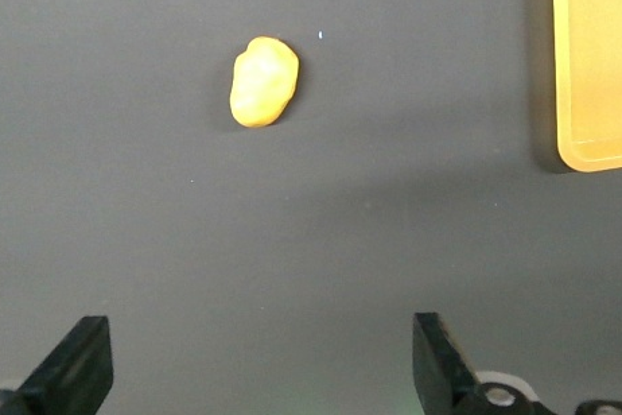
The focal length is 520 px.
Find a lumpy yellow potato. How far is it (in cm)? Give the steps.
Location: (267, 68)
Edge pixels: (258, 125), (270, 39)
Size in pixels = sqrt((270 - 258)^2 + (125 - 39)^2) = 87 px
Actual size ≈ 8.9 cm
Distance = focal length * actual size / size in pixels = 520 * 8.9 / 87 = 53.2 cm
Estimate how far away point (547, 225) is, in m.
0.61
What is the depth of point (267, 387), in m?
0.69
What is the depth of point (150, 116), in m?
0.58
